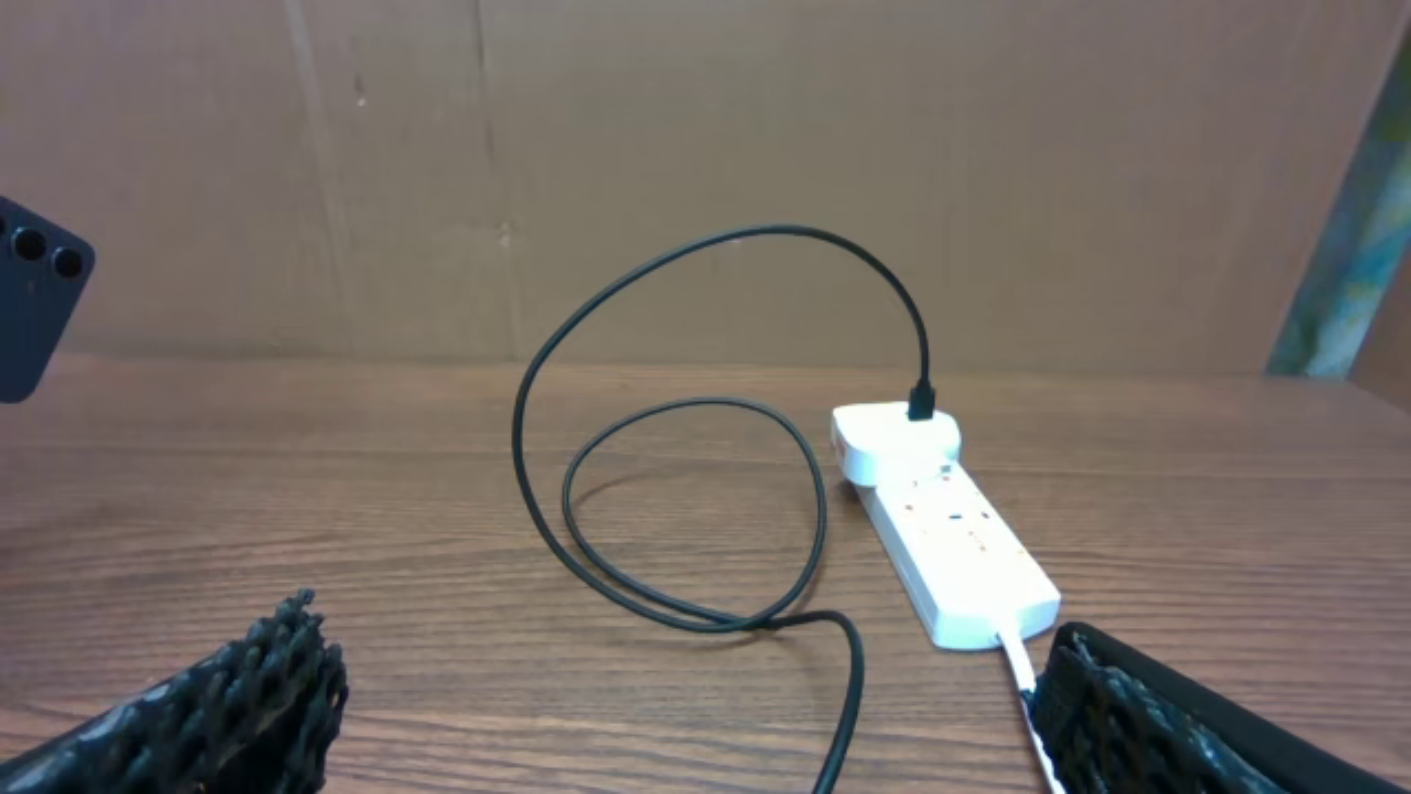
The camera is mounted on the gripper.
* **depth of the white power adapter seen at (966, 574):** 342 millimetres.
